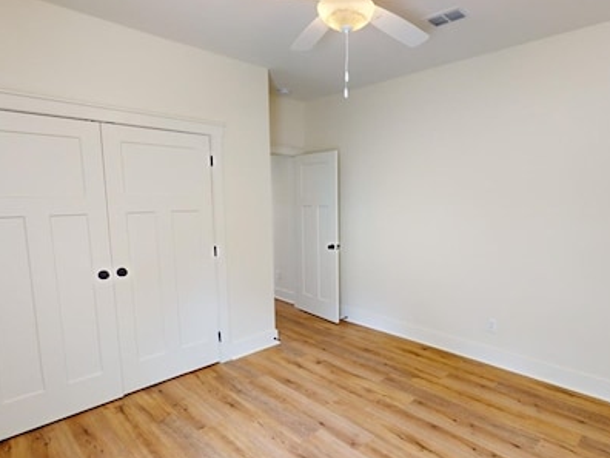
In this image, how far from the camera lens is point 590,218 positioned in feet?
8.18

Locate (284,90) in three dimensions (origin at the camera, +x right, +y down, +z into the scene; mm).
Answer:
(-196, -1591, 4431)

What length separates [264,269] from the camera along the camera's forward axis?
387 cm

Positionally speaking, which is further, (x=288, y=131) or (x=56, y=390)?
(x=288, y=131)

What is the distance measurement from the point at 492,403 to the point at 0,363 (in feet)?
10.8

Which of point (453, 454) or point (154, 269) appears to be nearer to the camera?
point (453, 454)

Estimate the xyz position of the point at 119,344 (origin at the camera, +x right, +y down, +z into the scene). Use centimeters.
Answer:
(-137, 88, 310)

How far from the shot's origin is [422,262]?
3733 mm

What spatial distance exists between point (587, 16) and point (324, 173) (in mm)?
2914

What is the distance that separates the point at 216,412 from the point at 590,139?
3.37m

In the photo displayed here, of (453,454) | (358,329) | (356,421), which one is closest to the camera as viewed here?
(453,454)

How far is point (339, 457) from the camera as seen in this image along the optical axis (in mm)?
2190

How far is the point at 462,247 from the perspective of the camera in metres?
3.35

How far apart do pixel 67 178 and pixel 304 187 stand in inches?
104

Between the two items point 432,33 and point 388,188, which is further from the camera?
point 388,188

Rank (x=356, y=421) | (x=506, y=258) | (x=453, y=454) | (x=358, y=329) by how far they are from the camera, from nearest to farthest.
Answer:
(x=453, y=454) < (x=356, y=421) < (x=506, y=258) < (x=358, y=329)

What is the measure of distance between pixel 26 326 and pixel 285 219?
3221mm

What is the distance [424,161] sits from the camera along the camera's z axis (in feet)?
11.9

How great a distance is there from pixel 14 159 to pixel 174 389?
195cm

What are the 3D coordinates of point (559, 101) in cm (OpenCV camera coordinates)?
(196, -98, 262)

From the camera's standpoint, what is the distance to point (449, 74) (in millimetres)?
3330

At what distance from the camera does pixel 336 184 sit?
174 inches

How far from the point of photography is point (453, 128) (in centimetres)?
335
